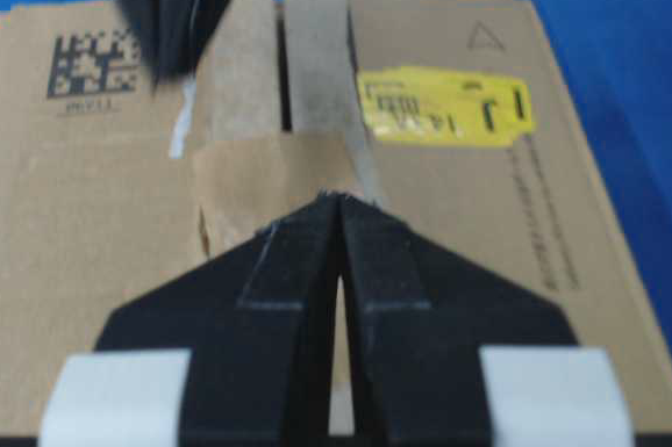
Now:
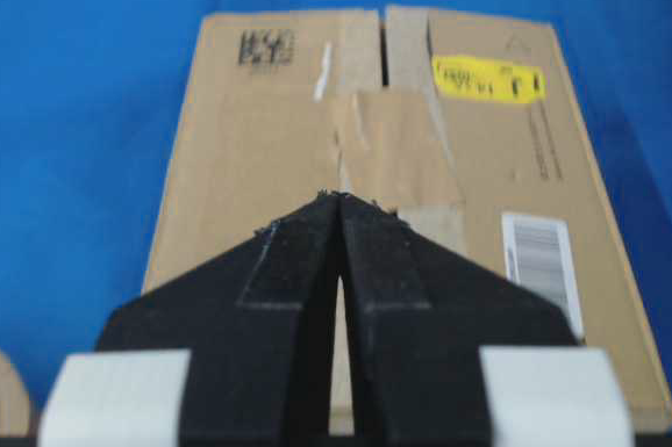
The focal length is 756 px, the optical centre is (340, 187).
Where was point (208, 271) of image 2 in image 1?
on the gripper
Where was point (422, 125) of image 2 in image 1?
hidden
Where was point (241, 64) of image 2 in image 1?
[51, 97]
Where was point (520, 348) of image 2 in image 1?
on the gripper
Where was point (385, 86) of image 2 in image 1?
[286, 129]
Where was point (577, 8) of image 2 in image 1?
out of view
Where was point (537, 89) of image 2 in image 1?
[522, 117]
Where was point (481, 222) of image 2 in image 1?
hidden
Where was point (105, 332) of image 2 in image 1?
on the gripper
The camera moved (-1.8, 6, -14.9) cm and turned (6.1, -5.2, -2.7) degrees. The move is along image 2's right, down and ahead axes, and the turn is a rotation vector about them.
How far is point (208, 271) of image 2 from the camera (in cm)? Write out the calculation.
Match in image 1: it moves with the camera, so can't triangulate
Depth ≈ 11.3 cm
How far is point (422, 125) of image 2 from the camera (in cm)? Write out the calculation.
Match in image 1: hidden, so can't triangulate
Depth ≈ 37.4 cm
